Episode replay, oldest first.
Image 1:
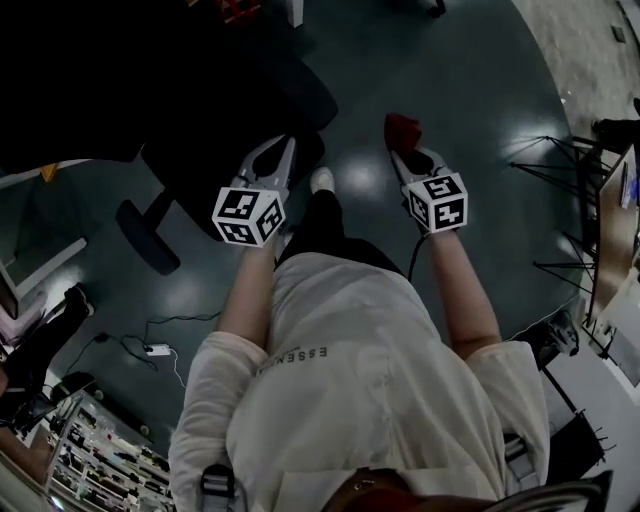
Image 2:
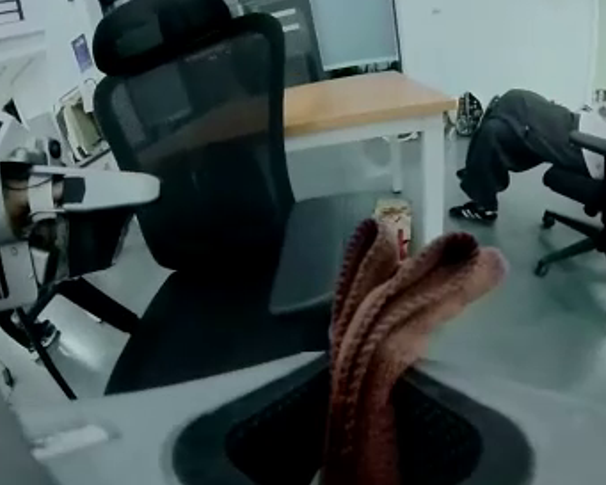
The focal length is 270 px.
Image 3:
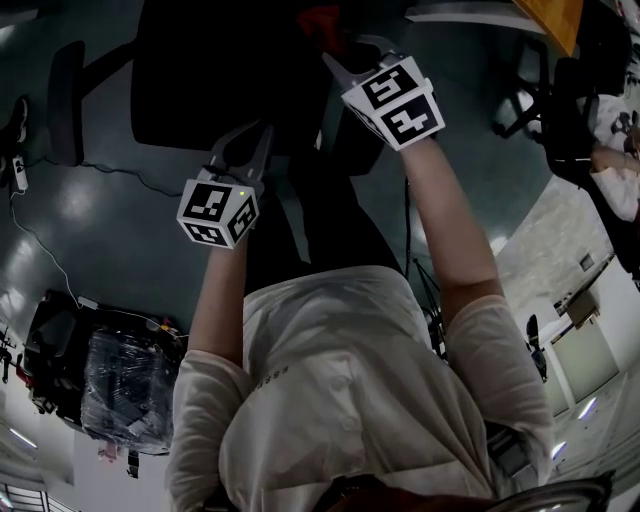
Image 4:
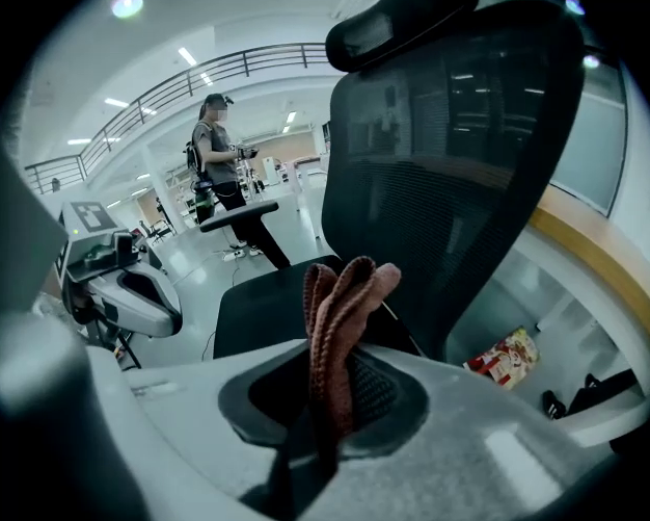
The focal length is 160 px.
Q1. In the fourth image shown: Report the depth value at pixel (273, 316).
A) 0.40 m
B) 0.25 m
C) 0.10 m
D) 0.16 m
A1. A) 0.40 m

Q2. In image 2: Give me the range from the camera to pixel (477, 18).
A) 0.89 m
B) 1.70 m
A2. B) 1.70 m

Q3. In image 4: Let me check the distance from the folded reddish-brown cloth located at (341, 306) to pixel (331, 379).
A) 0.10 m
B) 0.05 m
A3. B) 0.05 m

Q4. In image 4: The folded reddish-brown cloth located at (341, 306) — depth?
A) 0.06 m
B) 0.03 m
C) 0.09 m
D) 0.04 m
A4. C) 0.09 m

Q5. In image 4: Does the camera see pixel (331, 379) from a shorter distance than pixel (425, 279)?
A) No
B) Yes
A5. B) Yes

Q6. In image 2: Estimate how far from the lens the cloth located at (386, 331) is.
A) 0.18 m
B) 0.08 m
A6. B) 0.08 m

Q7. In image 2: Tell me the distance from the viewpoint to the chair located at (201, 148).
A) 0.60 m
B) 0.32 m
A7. A) 0.60 m

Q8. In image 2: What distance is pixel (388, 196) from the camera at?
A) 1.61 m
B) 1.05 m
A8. A) 1.61 m

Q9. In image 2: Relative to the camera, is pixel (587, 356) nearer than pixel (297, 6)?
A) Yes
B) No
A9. A) Yes

